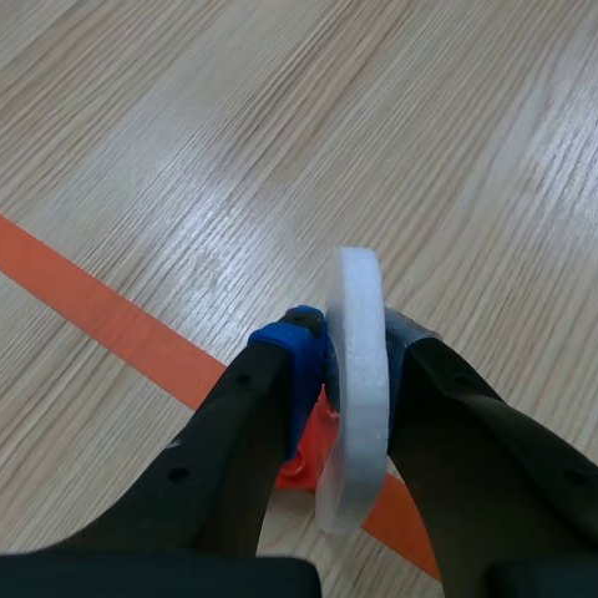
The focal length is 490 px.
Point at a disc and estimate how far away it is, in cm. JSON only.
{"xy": [356, 388], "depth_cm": 11.1}
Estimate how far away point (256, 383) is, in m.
0.111
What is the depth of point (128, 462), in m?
0.176
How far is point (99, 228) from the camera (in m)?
0.213
